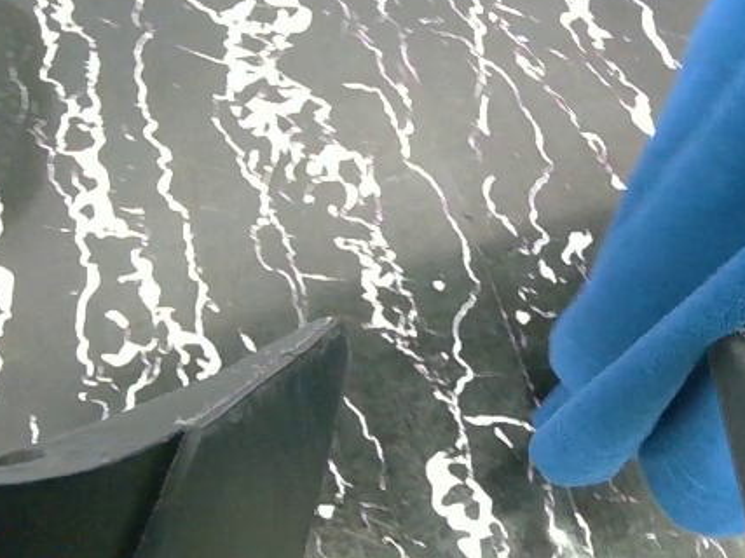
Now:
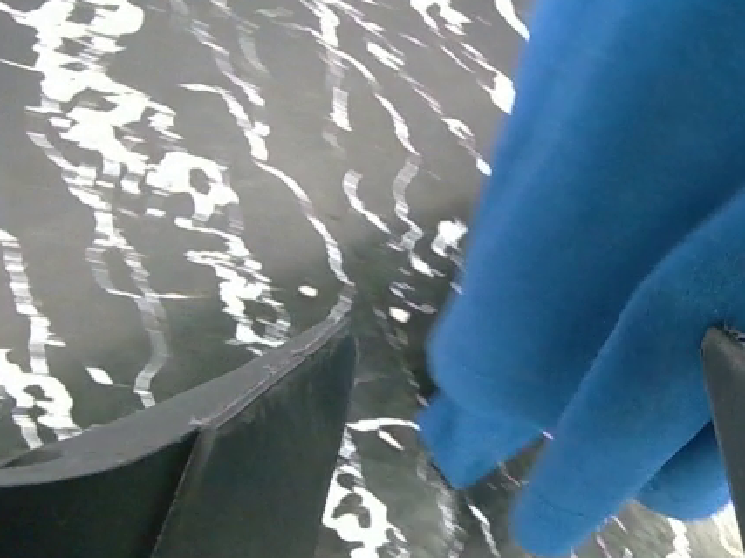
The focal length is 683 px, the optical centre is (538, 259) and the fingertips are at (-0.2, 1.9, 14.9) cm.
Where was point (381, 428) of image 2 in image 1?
[495, 424]
